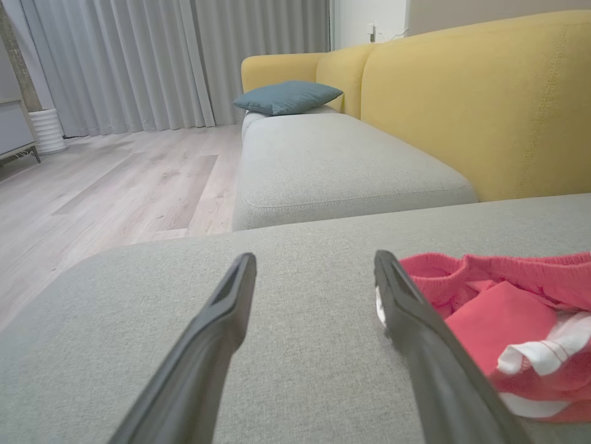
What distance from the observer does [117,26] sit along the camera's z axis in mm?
3093

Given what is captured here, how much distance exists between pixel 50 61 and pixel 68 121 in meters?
0.592

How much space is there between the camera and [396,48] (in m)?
1.188

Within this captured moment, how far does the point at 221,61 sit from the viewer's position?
335.3 centimetres

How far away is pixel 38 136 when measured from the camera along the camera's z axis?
8.685 ft

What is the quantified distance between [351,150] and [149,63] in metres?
3.307

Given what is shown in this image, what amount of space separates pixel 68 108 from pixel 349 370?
4220mm

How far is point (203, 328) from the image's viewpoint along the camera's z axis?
0.071 meters

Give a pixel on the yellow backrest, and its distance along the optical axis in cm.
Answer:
(510, 99), 60.2 cm

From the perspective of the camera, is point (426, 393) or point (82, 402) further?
point (82, 402)

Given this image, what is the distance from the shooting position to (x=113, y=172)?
211.3 cm

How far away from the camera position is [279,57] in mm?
2676

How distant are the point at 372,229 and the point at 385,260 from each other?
0.331 meters

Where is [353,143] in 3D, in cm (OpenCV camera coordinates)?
(17.4, -23.2, 89.7)

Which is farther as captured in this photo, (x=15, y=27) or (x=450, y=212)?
(x=15, y=27)

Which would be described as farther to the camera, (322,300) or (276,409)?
(322,300)

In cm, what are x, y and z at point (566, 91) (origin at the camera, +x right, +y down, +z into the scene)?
(50.9, -24.6, 52.6)

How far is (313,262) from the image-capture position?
350 millimetres
